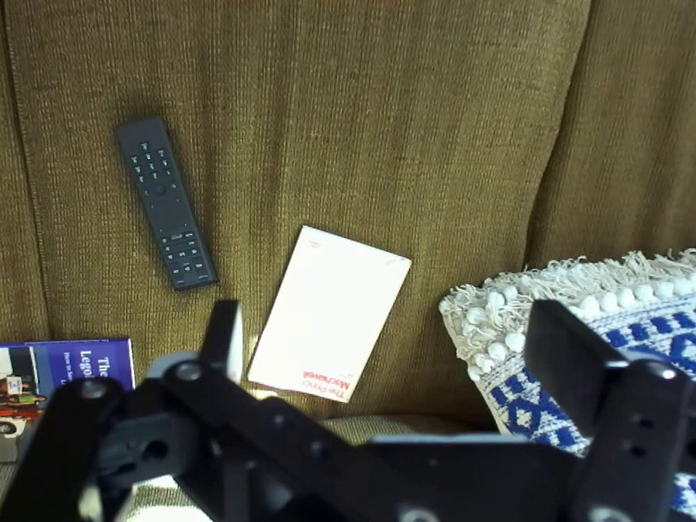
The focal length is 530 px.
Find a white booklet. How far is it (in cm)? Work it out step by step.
Position in the image: (330, 315)
Endpoints: (275, 299), (377, 339)
Span in pixels = √((377 - 275)² + (339 - 299)²) = 110 px
Real span ≈ 12.6 cm
Distance from the camera = focal length × real span / span in pixels = 530 × 12.6 / 110 = 60.7 cm
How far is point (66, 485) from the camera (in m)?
0.083
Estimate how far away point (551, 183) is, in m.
0.566
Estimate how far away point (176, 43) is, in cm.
47.2
